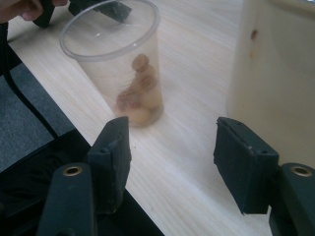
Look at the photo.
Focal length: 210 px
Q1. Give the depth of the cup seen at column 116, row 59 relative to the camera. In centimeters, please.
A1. Approx. 14.4 centimeters.

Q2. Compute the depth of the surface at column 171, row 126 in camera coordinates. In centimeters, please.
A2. Approx. 22.3 centimeters.

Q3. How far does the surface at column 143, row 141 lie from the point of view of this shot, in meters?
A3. Approx. 0.217 meters.

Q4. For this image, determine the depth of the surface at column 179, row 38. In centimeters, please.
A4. Approx. 29.4 centimeters.

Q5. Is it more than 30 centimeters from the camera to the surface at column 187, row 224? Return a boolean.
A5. False

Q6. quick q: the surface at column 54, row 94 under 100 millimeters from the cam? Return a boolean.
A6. False

